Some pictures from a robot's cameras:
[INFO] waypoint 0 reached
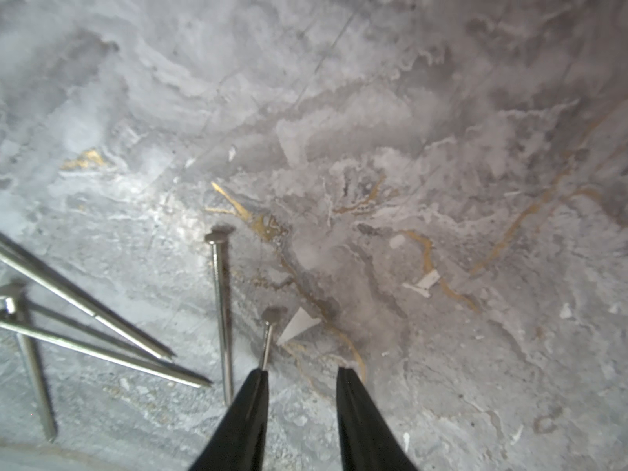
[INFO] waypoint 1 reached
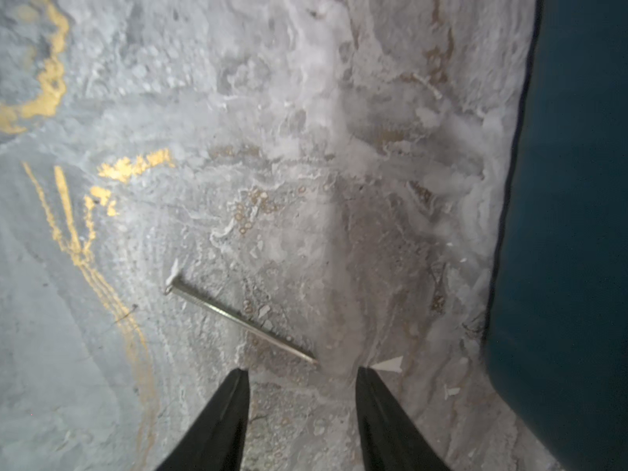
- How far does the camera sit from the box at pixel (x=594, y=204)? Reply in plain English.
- The range from the camera to the box at pixel (x=594, y=204) is 8.6 centimetres.
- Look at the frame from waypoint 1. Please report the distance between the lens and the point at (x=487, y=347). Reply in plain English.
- The z-distance from the camera to the point at (x=487, y=347) is 14.1 centimetres.
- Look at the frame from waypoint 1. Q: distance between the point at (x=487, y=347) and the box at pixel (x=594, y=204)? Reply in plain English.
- Straight-line distance, the point at (x=487, y=347) to the box at pixel (x=594, y=204): 8.4 centimetres.
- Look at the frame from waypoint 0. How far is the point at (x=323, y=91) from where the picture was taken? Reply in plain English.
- The point at (x=323, y=91) is at a depth of 7.2 centimetres.
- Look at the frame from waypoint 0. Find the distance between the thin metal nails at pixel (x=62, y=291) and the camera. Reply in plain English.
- Relative to the camera, the thin metal nails at pixel (x=62, y=291) sits at a depth of 8.6 centimetres.
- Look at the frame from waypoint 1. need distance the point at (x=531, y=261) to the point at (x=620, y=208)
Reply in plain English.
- Measured point to point, the point at (x=531, y=261) and the point at (x=620, y=208) are 3.4 centimetres apart.
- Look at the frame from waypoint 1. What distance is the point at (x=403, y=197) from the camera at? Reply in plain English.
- Seen from the camera, the point at (x=403, y=197) lies at a depth of 11.1 centimetres.
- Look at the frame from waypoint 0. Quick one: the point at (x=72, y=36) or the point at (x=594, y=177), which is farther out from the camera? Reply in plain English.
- Comparing the point at (x=72, y=36) and the point at (x=594, y=177), the more distant object is the point at (x=594, y=177).
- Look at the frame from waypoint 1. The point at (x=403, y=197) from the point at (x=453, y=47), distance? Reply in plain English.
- The segment joining the point at (x=403, y=197) and the point at (x=453, y=47) has a length of 5.4 centimetres.
